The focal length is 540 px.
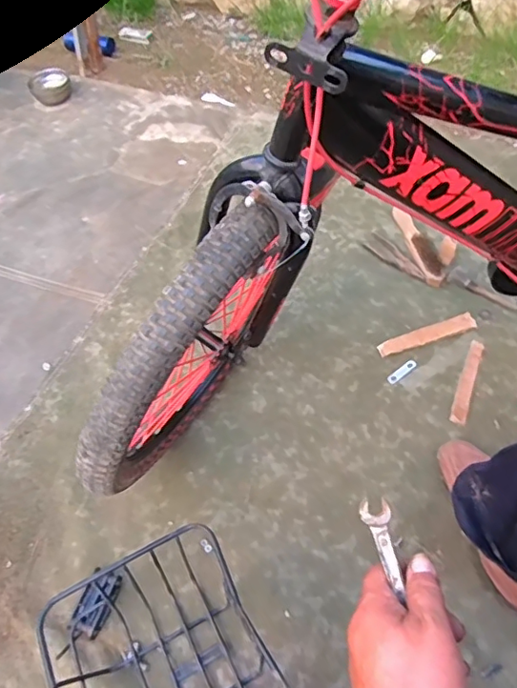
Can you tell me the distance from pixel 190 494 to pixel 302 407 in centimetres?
24.5

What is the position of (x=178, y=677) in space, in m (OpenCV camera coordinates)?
(-0.107, 0.446, 0.717)

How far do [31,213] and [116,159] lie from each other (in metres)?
0.277

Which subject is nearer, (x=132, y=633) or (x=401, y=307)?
(x=132, y=633)

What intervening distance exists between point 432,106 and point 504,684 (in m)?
0.706

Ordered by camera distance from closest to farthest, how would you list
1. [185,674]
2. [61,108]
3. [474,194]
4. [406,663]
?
[406,663]
[474,194]
[185,674]
[61,108]

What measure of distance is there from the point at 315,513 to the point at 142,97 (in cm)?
133.7

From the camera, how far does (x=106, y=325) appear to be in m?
1.099

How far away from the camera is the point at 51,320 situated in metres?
1.111

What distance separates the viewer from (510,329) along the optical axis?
3.363 feet

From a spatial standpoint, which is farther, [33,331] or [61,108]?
[61,108]

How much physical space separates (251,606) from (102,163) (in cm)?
115.6

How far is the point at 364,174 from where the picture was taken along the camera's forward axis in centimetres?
54.5

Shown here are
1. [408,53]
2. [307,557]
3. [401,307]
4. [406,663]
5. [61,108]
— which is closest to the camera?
[406,663]

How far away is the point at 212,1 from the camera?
6.399 ft

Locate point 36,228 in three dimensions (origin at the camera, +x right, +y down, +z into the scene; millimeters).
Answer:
(-529, -276, 1277)

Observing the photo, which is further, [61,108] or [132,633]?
[61,108]

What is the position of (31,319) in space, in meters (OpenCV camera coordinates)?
(-0.473, -0.051, 1.113)

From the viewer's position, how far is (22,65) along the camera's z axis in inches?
68.54

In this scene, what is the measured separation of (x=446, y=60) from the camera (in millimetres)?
1666

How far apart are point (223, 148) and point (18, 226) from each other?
56.0cm

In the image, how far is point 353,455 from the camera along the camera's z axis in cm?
89.4

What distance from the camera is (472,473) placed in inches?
28.51
